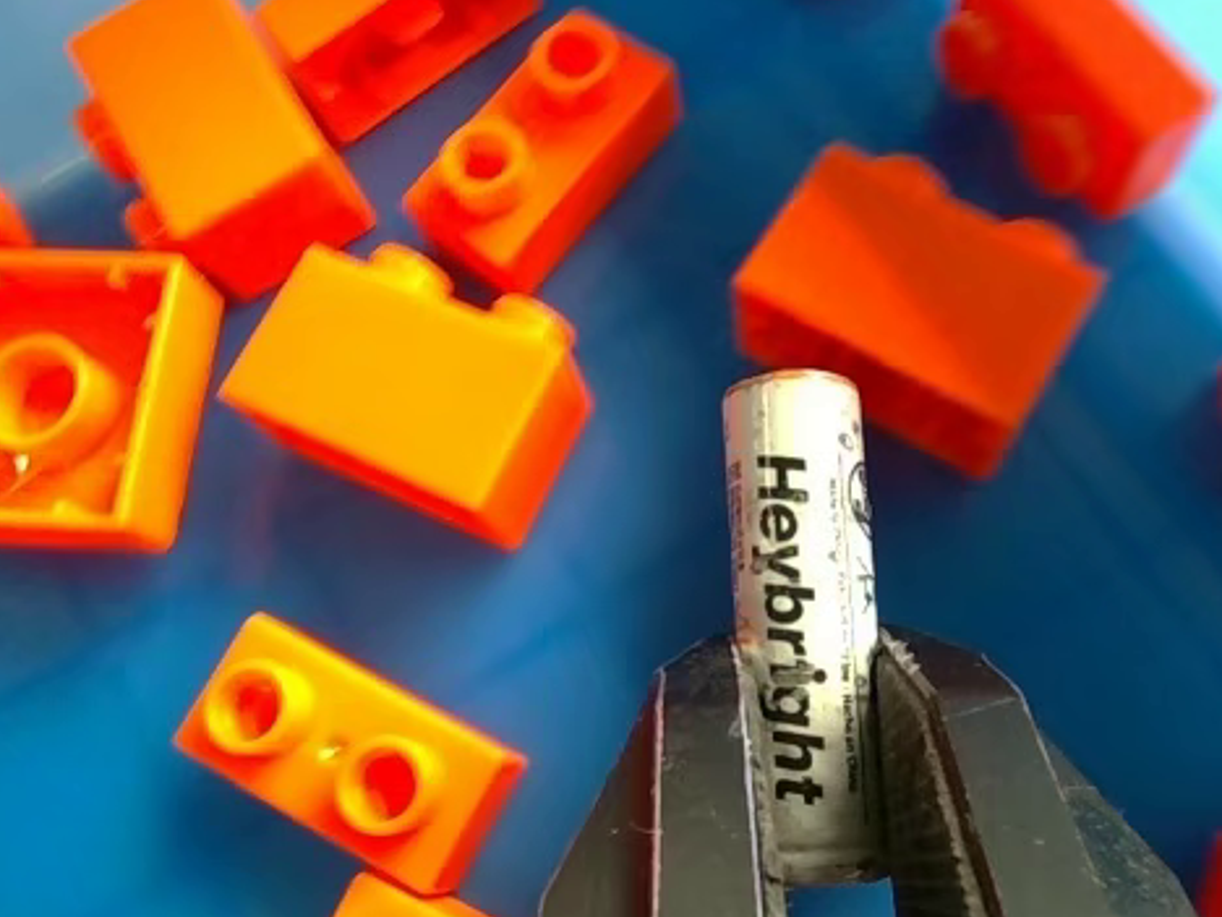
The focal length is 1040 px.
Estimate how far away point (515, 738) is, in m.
0.12
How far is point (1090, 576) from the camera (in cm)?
11.8
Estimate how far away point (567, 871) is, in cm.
6.7
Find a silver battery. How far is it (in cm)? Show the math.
Position in the image: (800, 521)
Edge pixels: (792, 371), (819, 882)
Apparent size = √((819 - 792)² + (882 - 371)²) = 512 px
True size ≈ 4.9 cm
Depth = focal length · true size / apparent size = 1040 · 4.9 / 512 = 10.0 cm
